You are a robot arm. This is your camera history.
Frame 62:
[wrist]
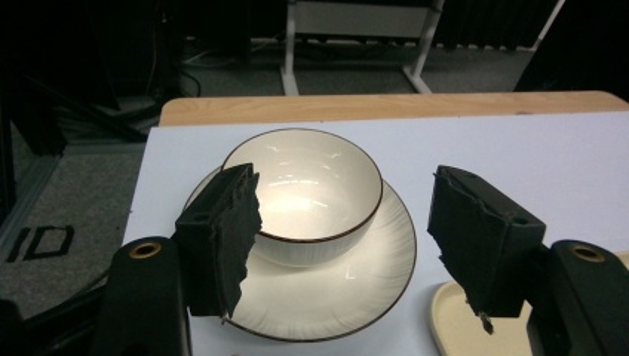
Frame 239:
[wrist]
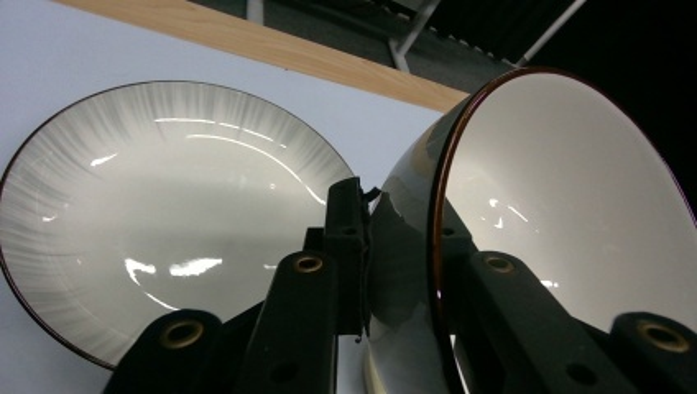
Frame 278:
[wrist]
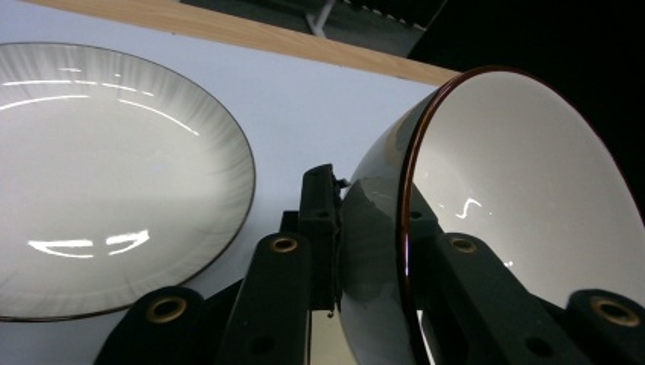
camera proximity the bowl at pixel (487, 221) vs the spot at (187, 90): bowl at pixel (487, 221)
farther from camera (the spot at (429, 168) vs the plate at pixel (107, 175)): plate at pixel (107, 175)
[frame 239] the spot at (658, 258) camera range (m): 0.16
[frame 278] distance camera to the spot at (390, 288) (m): 0.07
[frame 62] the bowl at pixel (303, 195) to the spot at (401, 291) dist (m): 0.13
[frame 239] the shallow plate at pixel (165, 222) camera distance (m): 0.20
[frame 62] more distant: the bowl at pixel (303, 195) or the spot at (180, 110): spot at (180, 110)
